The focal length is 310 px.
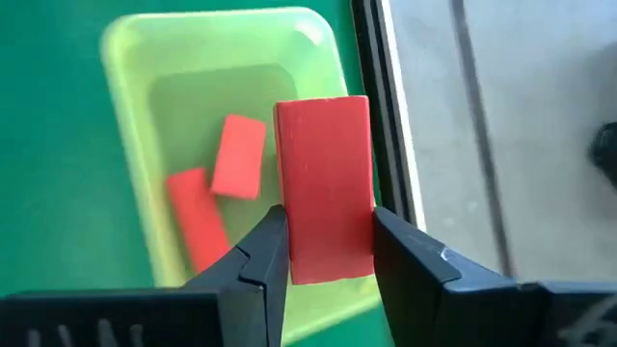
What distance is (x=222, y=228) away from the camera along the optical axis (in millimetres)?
203

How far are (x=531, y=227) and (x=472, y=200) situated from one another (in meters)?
0.39

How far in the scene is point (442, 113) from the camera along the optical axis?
4.584 ft

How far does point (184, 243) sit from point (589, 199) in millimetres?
2197

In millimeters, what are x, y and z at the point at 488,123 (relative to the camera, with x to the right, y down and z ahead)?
(868, -230, 1489)

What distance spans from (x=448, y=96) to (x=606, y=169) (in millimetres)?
1083

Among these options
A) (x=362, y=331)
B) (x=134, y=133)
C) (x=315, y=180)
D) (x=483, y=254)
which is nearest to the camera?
(x=315, y=180)

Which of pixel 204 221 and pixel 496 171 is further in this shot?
pixel 496 171

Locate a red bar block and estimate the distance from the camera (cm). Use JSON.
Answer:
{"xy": [323, 183], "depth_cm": 9.5}

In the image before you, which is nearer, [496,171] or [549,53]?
[496,171]

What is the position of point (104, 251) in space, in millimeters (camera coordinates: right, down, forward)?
(-126, 49, 194)

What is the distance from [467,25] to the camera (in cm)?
151.0

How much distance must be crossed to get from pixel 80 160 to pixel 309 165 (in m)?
0.17

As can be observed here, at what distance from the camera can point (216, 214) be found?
0.663 ft

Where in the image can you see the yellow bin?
[135, 115]

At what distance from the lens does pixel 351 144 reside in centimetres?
9.4

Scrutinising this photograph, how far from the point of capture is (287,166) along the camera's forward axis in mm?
95

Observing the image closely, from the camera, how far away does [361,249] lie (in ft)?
0.32

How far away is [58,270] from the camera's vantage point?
0.18 m
